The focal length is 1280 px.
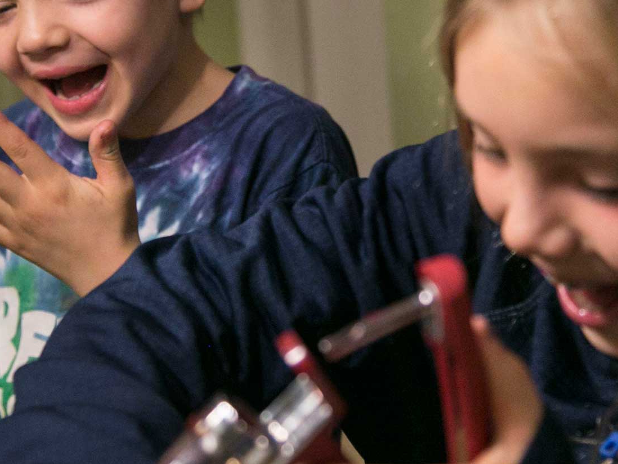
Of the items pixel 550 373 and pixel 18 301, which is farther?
pixel 18 301

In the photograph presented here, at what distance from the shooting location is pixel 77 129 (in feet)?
3.82

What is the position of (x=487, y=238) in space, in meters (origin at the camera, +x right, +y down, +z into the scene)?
(0.12, 0.00, 0.85)

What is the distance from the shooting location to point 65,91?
1.18m

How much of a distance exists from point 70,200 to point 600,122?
19.7 inches

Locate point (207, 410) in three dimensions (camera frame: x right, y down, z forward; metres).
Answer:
(-0.04, 0.06, 0.47)

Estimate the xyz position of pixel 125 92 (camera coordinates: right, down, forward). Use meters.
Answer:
(-0.16, -0.12, 1.14)

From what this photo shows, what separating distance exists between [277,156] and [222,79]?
0.39ft

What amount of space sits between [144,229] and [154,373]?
1.43 ft

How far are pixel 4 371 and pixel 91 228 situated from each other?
277mm

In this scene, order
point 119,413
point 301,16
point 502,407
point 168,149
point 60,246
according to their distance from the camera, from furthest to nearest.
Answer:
point 301,16
point 168,149
point 60,246
point 119,413
point 502,407

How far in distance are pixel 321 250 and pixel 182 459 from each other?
425 millimetres

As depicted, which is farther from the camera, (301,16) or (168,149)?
(301,16)

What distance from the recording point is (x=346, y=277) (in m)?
0.85

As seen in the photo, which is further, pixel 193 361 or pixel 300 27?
pixel 300 27

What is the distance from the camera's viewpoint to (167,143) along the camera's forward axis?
46.9 inches

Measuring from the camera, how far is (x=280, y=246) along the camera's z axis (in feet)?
2.80

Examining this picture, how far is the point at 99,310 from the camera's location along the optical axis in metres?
0.79

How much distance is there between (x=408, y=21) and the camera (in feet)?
6.87

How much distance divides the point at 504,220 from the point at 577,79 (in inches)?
3.7

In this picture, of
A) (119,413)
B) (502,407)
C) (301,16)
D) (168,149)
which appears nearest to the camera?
(502,407)

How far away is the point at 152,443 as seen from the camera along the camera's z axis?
2.28ft

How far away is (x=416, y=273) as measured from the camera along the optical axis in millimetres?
862
